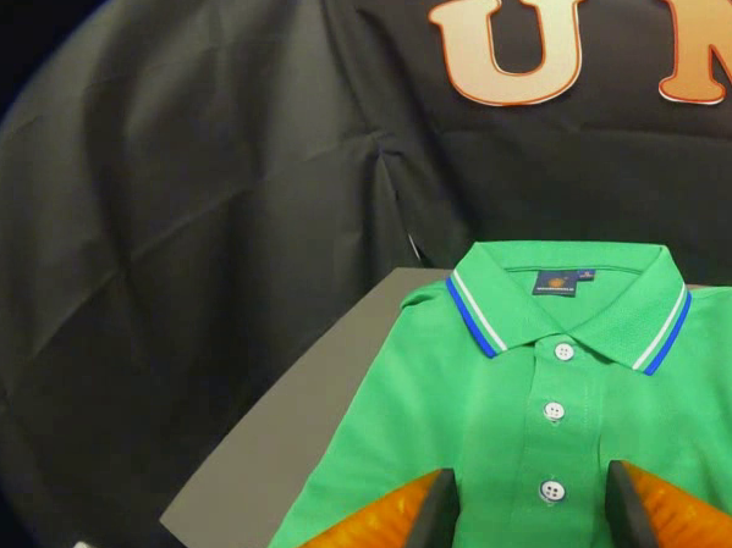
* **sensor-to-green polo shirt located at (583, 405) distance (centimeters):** 15.2
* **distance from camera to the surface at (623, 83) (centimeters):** 53.5
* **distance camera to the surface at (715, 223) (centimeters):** 54.8
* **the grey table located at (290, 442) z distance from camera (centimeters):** 21.8
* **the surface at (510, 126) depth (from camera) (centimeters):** 72.6
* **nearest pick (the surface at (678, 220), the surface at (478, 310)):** surface at (478, 310)
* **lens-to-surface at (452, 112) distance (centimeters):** 78.2
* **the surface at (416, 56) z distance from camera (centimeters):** 75.0
